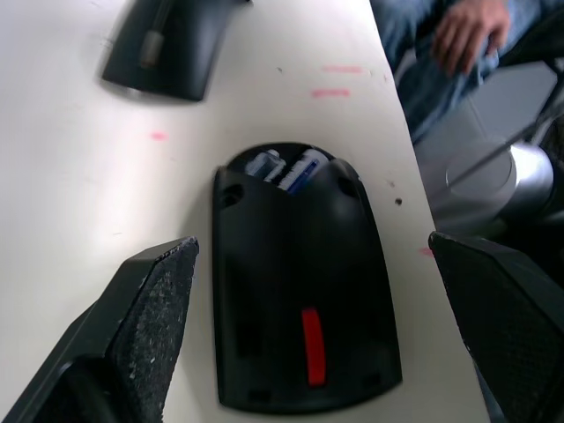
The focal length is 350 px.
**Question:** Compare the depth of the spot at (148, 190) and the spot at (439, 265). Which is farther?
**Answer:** spot at (148, 190)

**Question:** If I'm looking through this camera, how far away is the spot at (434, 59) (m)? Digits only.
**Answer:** 0.66

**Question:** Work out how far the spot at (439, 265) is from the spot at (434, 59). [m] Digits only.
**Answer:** 0.69

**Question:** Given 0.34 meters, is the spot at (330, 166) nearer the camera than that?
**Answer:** Yes.

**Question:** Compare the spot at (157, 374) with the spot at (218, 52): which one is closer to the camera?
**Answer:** spot at (157, 374)

